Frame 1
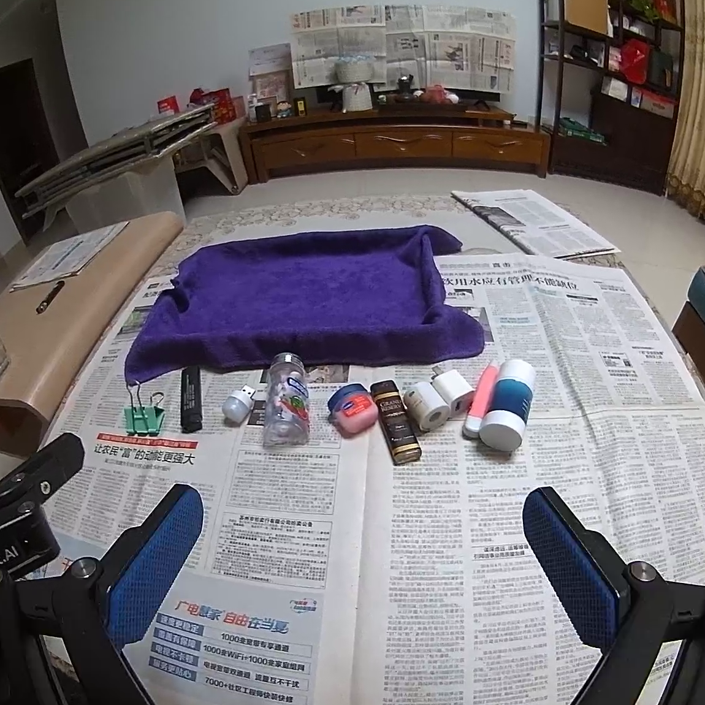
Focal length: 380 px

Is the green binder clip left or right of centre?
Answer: Left.
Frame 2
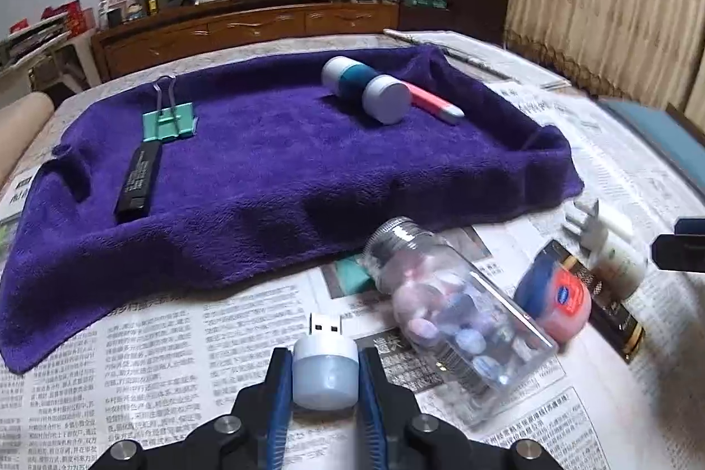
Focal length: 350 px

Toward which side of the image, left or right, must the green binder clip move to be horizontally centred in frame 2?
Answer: Right.
